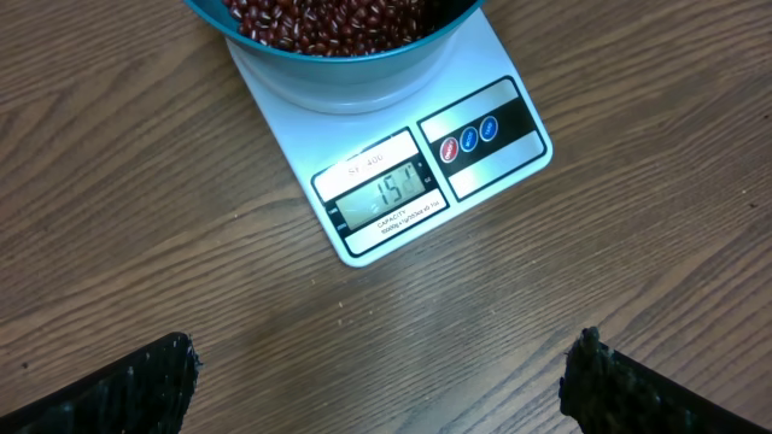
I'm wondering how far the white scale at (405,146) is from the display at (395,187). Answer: About 1.0 inches
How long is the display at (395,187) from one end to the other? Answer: About 2.0 inches
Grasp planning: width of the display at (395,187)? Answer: About 0.8 inches
